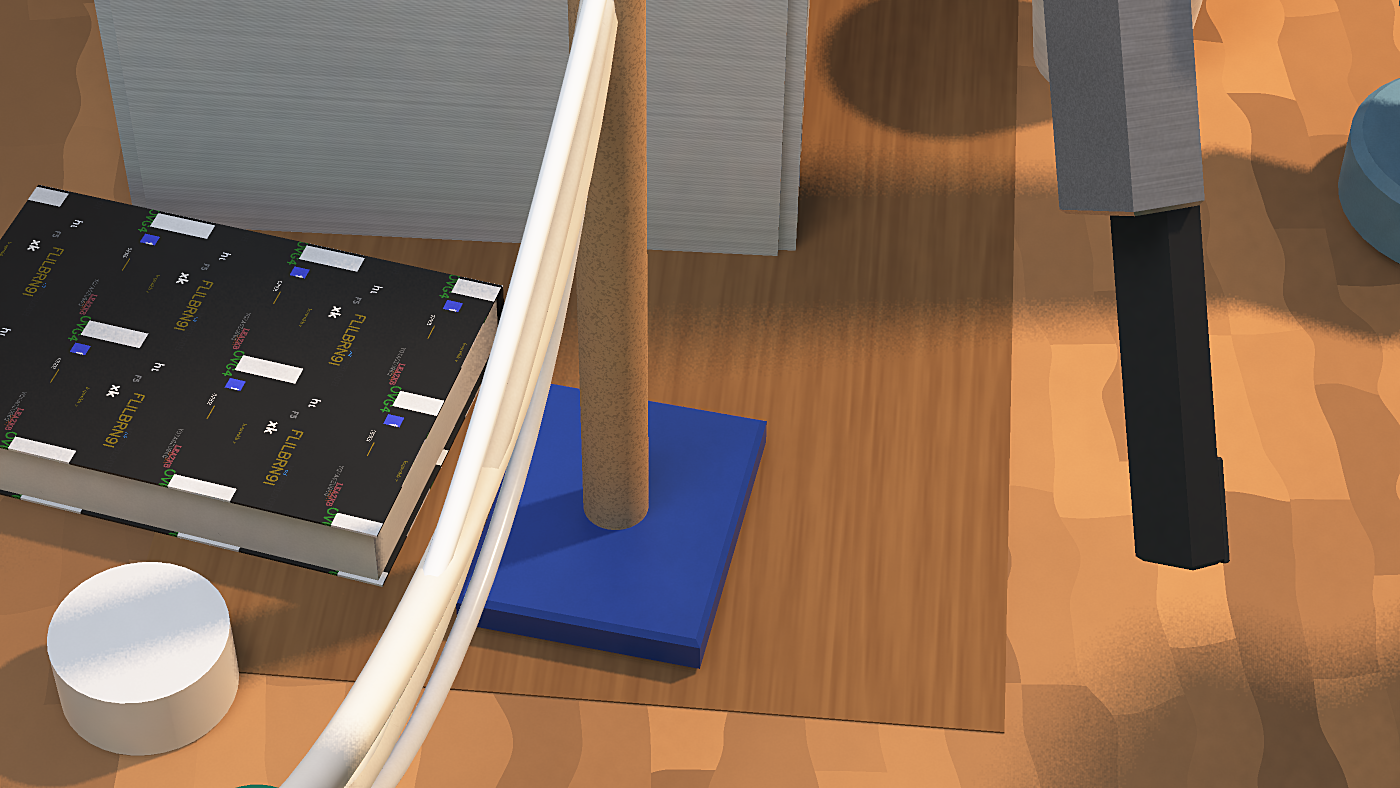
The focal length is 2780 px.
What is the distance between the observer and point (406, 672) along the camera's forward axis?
2.236 ft

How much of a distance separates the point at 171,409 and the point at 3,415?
58 mm

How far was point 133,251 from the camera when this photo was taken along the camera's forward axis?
3.388 feet

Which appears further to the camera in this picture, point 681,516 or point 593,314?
point 681,516

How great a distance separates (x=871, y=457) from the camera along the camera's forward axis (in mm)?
1001

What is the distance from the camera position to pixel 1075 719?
92.2 cm

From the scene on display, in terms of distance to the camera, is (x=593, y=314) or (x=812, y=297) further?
(x=812, y=297)

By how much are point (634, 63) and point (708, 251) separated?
267mm

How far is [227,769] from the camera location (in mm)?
905

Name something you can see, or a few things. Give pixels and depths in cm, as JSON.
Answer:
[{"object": "cap", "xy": [143, 658], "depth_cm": 89.9}]

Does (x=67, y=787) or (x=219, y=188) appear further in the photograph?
(x=219, y=188)

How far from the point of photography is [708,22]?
3.258ft

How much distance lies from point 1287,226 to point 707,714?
1.084 feet

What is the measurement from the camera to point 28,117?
1127 mm

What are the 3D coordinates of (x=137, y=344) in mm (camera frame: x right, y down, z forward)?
(-202, -18, 999)

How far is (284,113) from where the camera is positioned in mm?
1037

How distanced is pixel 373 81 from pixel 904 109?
23.2cm

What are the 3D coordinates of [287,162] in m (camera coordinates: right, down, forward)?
(-0.156, -0.088, 1.054)
